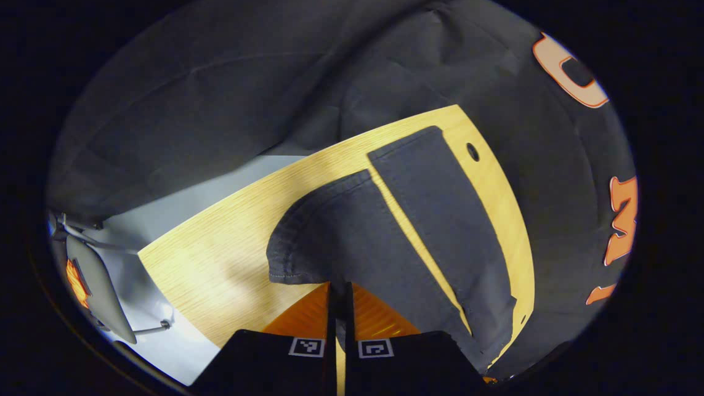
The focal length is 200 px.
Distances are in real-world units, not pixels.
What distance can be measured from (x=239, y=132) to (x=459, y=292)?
78.6cm

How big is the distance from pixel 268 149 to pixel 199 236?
0.866 metres

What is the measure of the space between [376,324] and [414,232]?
17.6 centimetres

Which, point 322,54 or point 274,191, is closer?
point 274,191

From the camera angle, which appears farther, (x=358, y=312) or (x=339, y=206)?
(x=339, y=206)

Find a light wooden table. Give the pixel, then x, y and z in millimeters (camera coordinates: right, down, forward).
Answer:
[219, 262], at (-116, 64, 136)

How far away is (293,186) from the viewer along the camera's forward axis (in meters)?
0.189

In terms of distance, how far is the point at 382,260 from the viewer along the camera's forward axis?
20.4 centimetres

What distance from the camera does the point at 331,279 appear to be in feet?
0.565

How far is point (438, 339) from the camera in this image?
5.6 centimetres

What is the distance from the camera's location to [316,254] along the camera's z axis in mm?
175

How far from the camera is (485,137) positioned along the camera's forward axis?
0.540 metres

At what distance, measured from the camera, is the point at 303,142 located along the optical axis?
3.049ft

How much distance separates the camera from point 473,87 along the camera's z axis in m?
0.472

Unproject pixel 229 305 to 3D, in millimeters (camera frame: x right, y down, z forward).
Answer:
(-109, 110, 126)

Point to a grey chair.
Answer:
(95,286)

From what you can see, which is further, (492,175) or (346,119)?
(346,119)

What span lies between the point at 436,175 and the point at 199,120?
1.990ft

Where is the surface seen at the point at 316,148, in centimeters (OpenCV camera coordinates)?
(-18.4, -29.8, 100.3)
